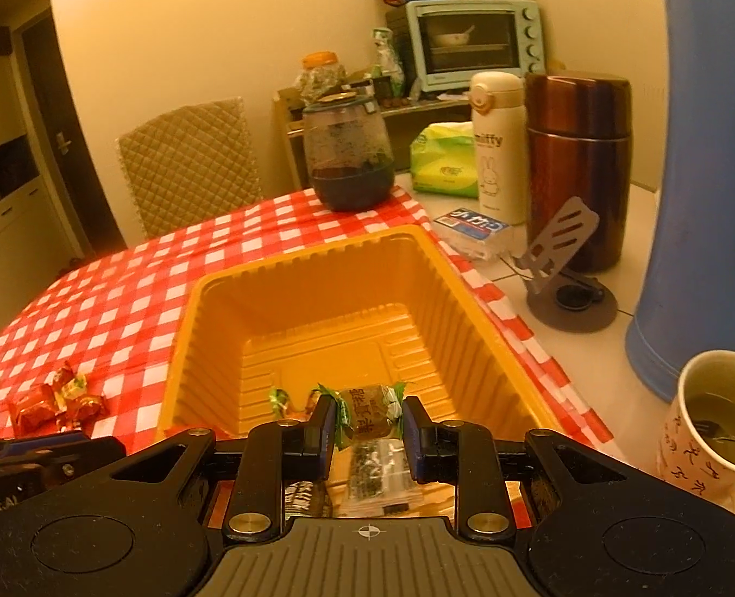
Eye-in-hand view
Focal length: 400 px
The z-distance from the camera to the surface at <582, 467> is 0.074 m.
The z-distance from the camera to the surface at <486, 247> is 0.405 m.
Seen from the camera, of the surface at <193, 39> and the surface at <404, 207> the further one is the surface at <193, 39>.
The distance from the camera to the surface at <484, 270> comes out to 0.404 m.
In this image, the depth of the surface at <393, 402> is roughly 0.141 m.
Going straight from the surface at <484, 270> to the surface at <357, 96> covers 0.315 m.
